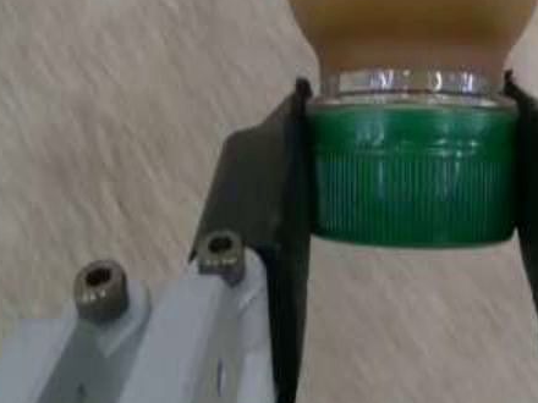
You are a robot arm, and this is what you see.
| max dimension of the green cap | 1.5 in |
